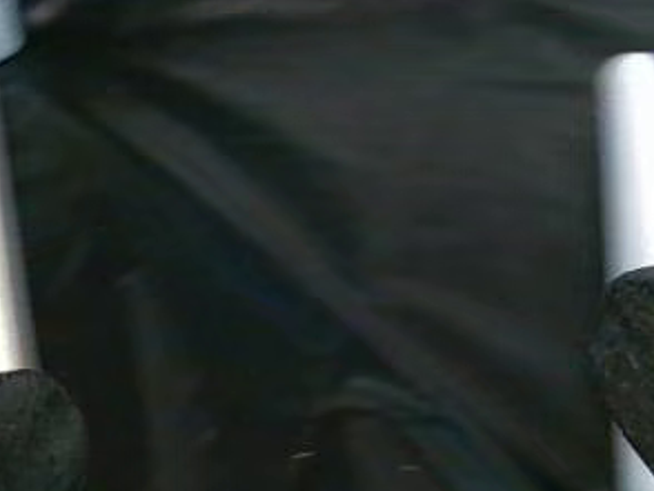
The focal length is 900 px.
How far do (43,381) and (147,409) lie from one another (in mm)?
158

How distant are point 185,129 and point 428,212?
0.120 meters

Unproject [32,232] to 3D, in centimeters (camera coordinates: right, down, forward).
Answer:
(-11.0, -0.5, 32.7)

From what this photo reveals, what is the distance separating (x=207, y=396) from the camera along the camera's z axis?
25.9 cm

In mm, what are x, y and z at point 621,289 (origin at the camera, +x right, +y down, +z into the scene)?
(32, 5, 102)

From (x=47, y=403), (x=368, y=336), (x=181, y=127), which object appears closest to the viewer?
(x=47, y=403)

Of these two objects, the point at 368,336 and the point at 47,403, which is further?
the point at 368,336

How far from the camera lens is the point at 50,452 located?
0.091m

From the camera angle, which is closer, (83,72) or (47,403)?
(47,403)

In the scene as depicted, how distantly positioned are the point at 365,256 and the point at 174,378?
10.1cm

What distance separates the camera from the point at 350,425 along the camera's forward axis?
0.849 ft

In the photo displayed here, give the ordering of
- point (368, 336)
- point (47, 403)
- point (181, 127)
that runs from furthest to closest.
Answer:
point (181, 127)
point (368, 336)
point (47, 403)

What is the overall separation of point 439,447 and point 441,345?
1.87 inches

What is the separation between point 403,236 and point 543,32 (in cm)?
19.7

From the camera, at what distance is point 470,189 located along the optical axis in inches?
15.39

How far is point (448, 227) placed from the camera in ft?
1.193

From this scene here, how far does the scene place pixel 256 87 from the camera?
0.458 metres

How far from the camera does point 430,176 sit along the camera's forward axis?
0.397 metres

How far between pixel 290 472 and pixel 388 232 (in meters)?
0.138

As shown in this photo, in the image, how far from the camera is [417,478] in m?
0.247

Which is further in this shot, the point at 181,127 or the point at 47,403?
the point at 181,127

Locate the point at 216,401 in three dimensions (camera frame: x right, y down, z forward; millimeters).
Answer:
(-32, 45, 258)

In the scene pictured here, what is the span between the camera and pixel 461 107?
453 millimetres
